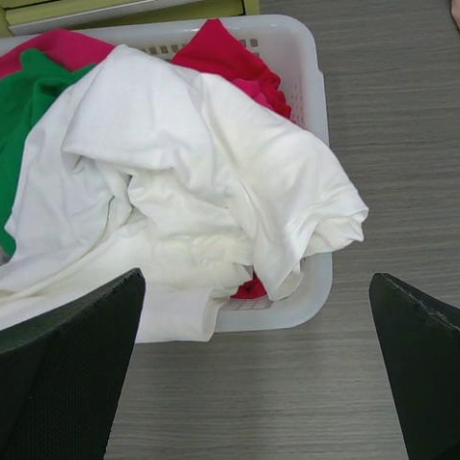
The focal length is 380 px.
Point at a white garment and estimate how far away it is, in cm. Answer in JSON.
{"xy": [157, 171], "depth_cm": 25.3}
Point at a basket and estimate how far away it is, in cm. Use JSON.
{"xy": [284, 42], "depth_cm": 32.9}
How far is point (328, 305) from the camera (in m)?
0.360
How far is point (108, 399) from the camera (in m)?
0.114
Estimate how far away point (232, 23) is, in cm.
32.6
